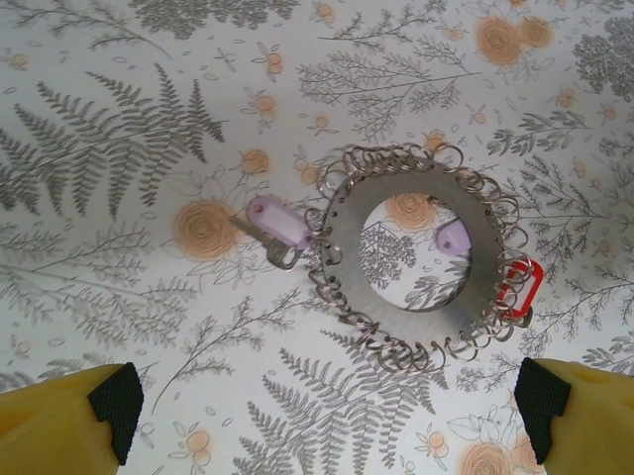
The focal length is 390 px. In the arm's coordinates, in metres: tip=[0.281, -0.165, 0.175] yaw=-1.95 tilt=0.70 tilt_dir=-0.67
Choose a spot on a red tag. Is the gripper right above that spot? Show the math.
Red tag: pixel (531, 286)
Where the gripper would land: (268, 343)
Offset right in the image ≈ 0.193 m
Offset up in the image ≈ 0.036 m
Image right, in the arm's axes = (cos(yaw), sin(yaw)) = (cos(-1.95), sin(-1.95)) = (-0.370, -0.929)
Image up, in the arm's axes = (-sin(yaw), cos(yaw)) = (0.929, -0.370)
Move = offset right × image right + offset up × image up = 0.193 × (-0.370, -0.929) + 0.036 × (0.929, -0.370) = (-0.038, -0.193) m
Goal = tip + move = (0.281, -0.165) + (-0.038, -0.193) = (0.243, -0.358) m
Length of the move = √((-0.038)² + (-0.193)²) = 0.197 m
Lined up (within 0.02 m)? 0.197 ≥ 0.02, so no
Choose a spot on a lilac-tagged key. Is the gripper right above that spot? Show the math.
Lilac-tagged key: pixel (452, 239)
Where the gripper would land: (268, 343)
Offset right in the image ≈ 0.134 m
Offset up in the image ≈ 0.071 m
Image right, in the arm's axes = (cos(yaw), sin(yaw)) = (cos(-1.95), sin(-1.95)) = (-0.370, -0.929)
Image up, in the arm's axes = (-sin(yaw), cos(yaw)) = (0.929, -0.370)
Move = offset right × image right + offset up × image up = 0.134 × (-0.370, -0.929) + 0.071 × (0.929, -0.370) = (0.016, -0.151) m
Goal = tip + move = (0.281, -0.165) + (0.016, -0.151) = (0.297, -0.316) m
Length of the move = √(0.016² + (-0.151)²) = 0.152 m
Lined up (within 0.02 m)? 0.152 ≥ 0.02, so no
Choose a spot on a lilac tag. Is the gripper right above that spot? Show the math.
Lilac tag: pixel (267, 212)
Where the gripper would land: (268, 343)
Offset right in the image ≈ -0.001 m
Offset up in the image ≈ 0.086 m
Image right, in the arm's axes = (cos(yaw), sin(yaw)) = (cos(-1.95), sin(-1.95)) = (-0.370, -0.929)
Image up, in the arm's axes = (-sin(yaw), cos(yaw)) = (0.929, -0.370)
Move = offset right × image right + offset up × image up = -0.001 × (-0.370, -0.929) + 0.086 × (0.929, -0.370) = (0.080, -0.031) m
Goal = tip + move = (0.281, -0.165) + (0.080, -0.031) = (0.361, -0.196) m
Length of the move = √(0.080² + (-0.031)²) = 0.086 m
Lined up (within 0.02 m)? 0.086 ≥ 0.02, so no
